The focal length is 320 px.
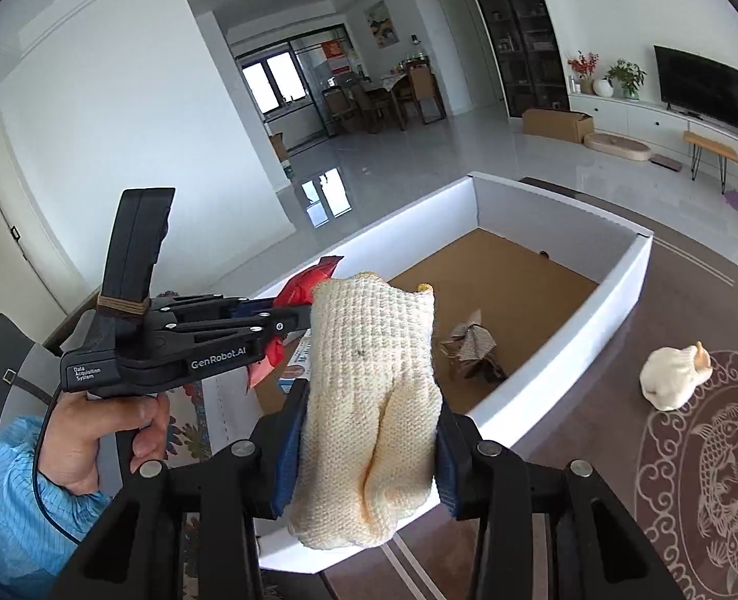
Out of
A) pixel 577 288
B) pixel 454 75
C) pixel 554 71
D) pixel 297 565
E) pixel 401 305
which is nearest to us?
pixel 401 305

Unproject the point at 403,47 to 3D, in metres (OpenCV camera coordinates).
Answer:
(0.529, -3.763, 3.596)

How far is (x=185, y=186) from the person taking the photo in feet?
5.21

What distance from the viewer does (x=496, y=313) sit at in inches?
14.78

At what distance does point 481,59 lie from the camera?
10.853ft

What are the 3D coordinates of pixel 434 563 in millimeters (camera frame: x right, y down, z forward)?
(56, 217, 191)

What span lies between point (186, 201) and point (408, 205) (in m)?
1.72

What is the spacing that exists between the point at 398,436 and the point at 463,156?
276.2cm

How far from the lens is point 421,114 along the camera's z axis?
369.2 cm

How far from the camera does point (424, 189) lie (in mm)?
2120

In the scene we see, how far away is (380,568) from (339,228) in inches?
77.15

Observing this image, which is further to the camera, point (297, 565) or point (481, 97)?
point (481, 97)

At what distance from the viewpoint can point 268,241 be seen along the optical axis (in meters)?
2.04

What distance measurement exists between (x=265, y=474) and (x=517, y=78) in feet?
12.06

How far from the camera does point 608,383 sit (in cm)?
25.2

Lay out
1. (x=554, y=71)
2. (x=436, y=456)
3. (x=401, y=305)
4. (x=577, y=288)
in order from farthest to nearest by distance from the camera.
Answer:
(x=554, y=71) → (x=577, y=288) → (x=401, y=305) → (x=436, y=456)

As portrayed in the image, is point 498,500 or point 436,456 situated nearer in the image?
point 498,500

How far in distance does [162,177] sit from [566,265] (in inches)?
77.82

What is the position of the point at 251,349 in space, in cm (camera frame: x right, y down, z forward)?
(-6.3, 2.6, 16.0)

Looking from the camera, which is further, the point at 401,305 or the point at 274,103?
the point at 274,103

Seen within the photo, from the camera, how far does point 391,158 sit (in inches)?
115.38

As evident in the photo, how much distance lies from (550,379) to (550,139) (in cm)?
291.5

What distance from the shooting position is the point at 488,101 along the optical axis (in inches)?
147.45
